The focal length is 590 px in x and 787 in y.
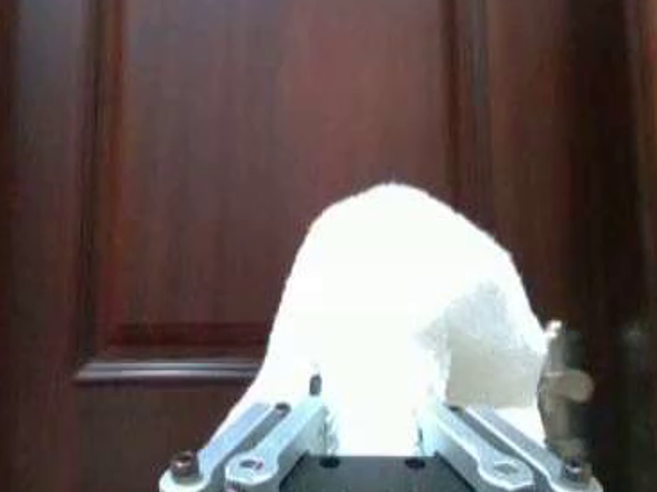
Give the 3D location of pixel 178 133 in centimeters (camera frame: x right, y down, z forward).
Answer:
(-17.3, -9.8, 66.3)

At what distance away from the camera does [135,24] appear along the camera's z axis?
2.202 ft

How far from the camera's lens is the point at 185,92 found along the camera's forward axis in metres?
0.666

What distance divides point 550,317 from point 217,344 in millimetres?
366

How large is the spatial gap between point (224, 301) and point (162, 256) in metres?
0.080

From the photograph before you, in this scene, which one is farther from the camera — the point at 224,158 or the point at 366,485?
the point at 224,158

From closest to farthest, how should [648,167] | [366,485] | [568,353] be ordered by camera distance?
[366,485] < [648,167] < [568,353]

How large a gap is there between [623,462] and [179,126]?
54.7cm

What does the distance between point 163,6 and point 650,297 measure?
57.1cm

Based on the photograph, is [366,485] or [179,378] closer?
[366,485]

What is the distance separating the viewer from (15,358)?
2.125 feet

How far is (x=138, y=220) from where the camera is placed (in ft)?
2.158

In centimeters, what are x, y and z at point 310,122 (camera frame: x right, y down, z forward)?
(-2.1, -10.7, 66.2)

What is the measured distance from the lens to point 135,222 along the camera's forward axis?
2.158ft

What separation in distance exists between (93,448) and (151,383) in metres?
0.079

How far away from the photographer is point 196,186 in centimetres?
66.0

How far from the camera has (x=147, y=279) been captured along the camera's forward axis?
65.4cm

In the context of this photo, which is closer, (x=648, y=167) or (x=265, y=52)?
(x=648, y=167)

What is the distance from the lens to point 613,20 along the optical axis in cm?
59.0

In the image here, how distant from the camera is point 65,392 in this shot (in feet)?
2.121

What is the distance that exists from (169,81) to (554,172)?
1.460ft

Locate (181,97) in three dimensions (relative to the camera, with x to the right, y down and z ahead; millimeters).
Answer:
(-170, -129, 665)

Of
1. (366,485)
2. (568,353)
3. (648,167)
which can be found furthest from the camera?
(568,353)
